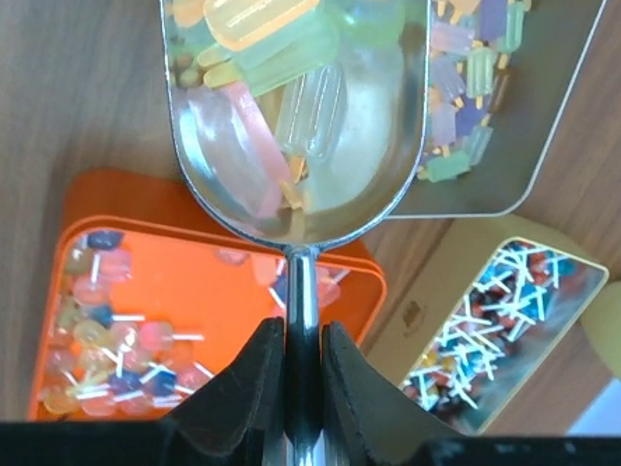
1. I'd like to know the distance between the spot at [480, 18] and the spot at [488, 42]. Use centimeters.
They're about 1.5 cm apart.
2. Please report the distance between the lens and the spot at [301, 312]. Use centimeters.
The camera is 12.9 cm from the spot at [301, 312].
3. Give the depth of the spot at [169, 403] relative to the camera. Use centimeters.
39.5 cm or so.
